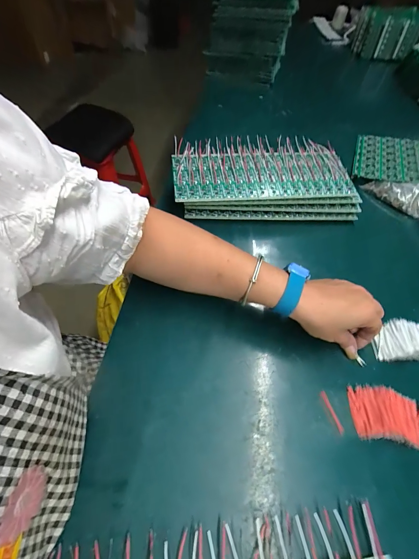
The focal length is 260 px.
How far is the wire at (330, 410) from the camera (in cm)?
30.0
